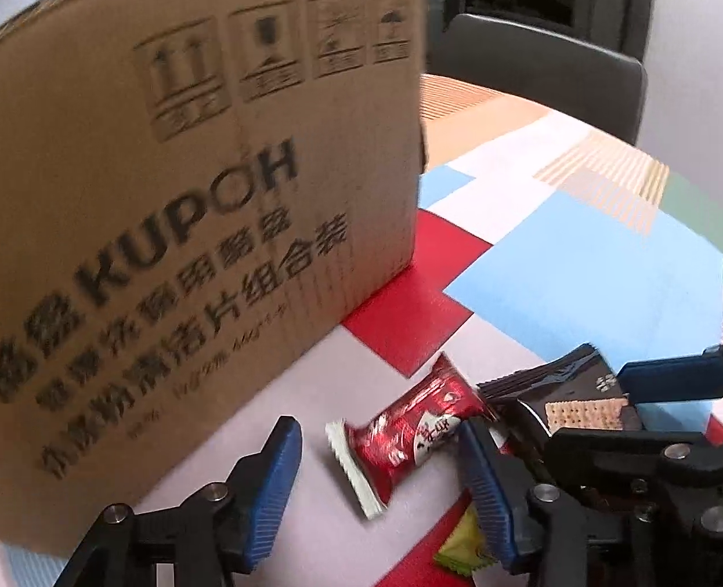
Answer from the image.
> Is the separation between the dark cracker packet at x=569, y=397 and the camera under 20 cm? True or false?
true
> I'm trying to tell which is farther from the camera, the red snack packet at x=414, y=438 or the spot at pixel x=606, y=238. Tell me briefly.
The spot at pixel x=606, y=238, by depth.
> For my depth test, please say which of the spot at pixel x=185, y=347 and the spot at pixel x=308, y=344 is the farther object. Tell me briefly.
The spot at pixel x=308, y=344 is deeper.
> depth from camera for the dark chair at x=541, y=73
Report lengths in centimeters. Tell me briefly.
I'd estimate 44.4 cm.
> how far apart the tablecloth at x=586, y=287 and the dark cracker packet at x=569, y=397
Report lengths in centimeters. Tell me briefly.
8.7 cm or so.
